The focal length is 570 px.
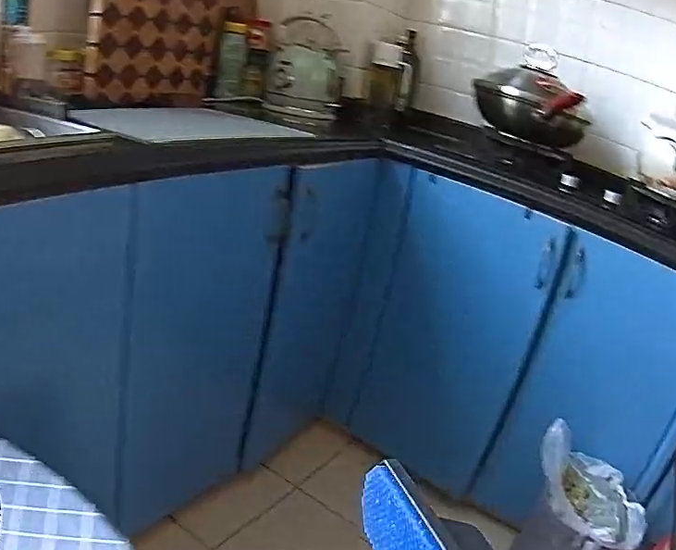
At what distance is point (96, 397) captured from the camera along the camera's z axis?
765 mm

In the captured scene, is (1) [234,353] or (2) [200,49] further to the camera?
(2) [200,49]

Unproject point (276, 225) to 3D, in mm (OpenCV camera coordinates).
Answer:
(-109, -89, 1024)

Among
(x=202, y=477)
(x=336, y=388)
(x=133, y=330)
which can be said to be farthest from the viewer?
(x=336, y=388)

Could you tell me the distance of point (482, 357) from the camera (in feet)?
4.148

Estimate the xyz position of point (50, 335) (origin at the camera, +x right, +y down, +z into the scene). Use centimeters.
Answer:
(-36.2, 7.5, 65.2)

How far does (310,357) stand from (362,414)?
0.257m

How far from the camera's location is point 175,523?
3.591 ft

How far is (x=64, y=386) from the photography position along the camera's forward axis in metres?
0.704

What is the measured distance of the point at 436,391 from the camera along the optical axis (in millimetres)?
1348

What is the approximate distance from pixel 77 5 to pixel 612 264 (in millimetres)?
1246

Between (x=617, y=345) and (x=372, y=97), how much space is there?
3.146ft

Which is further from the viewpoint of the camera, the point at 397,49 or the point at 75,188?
the point at 397,49

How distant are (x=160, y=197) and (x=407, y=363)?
2.676 feet

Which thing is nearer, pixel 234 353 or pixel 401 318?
pixel 234 353

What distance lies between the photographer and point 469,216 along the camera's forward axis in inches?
48.10

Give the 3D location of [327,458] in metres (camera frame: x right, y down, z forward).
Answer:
(-0.014, 0.476, 1.442)

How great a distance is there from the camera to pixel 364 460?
57.87 inches

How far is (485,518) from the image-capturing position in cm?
134.2

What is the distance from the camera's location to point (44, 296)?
24.58 inches

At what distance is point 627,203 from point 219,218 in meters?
0.969

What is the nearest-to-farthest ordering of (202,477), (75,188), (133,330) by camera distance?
(75,188)
(133,330)
(202,477)

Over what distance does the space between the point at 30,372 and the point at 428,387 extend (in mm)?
951
